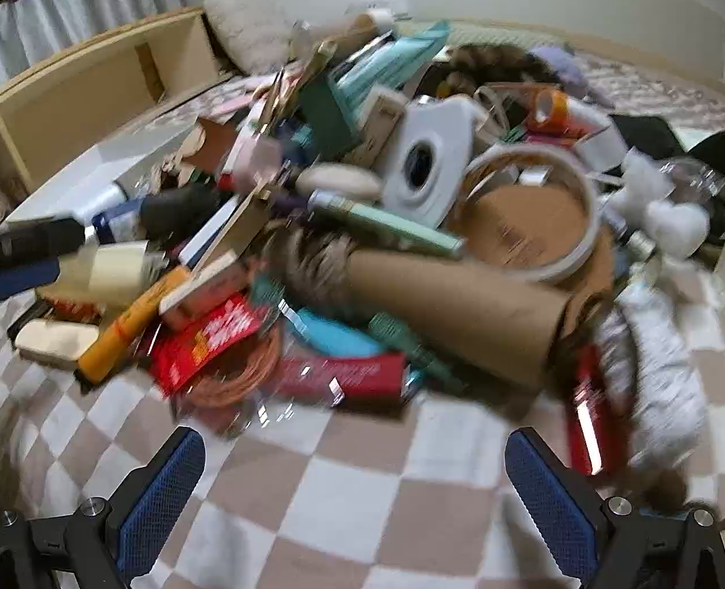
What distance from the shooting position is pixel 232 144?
25.5cm

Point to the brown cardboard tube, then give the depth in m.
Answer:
(464,306), 0.136 m

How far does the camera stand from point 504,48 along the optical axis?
298 millimetres

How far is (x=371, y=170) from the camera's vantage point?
0.729 ft

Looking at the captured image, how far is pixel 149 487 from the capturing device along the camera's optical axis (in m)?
0.07

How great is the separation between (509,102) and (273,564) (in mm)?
400

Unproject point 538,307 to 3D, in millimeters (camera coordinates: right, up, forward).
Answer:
(65, -4, 120)

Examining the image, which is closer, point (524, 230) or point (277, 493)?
point (277, 493)

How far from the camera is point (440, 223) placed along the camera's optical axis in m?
0.17

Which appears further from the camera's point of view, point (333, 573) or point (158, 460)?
point (333, 573)

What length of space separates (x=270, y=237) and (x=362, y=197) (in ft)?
0.20

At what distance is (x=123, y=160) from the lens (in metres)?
0.54

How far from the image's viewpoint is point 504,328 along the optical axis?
0.12 m

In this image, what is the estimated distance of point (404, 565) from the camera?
0.10 metres

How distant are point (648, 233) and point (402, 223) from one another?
0.15 m

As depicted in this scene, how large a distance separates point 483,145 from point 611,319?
0.460ft

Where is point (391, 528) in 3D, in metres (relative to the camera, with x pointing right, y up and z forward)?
(0.011, -0.086, 0.111)

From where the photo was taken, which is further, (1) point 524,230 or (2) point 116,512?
(1) point 524,230
